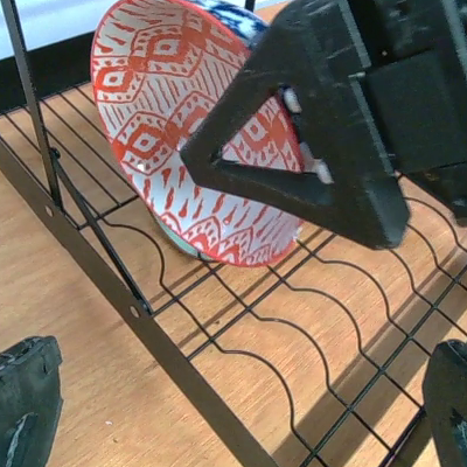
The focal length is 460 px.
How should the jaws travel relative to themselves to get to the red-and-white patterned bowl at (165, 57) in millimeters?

Go 37 mm to the left, 41 mm up and 145 mm forward.

